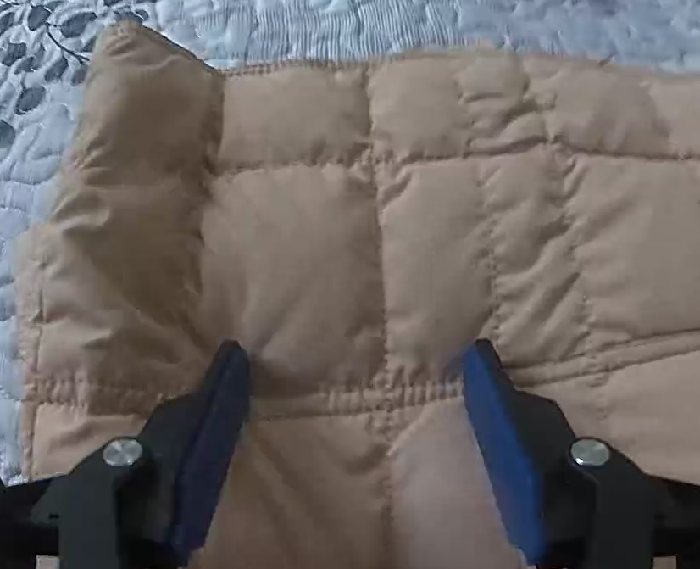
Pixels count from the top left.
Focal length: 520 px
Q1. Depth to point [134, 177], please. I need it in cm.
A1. The estimated depth of point [134, 177] from the camera is 12 centimeters.

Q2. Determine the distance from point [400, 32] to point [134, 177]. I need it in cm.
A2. Going straight from point [400, 32] to point [134, 177] covers 17 centimeters.

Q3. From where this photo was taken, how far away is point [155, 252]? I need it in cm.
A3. Relative to the camera, point [155, 252] sits at a depth of 12 centimeters.

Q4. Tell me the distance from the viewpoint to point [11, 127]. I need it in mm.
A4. The camera sees point [11, 127] at a depth of 220 millimeters.

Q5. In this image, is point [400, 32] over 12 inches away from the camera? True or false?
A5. false

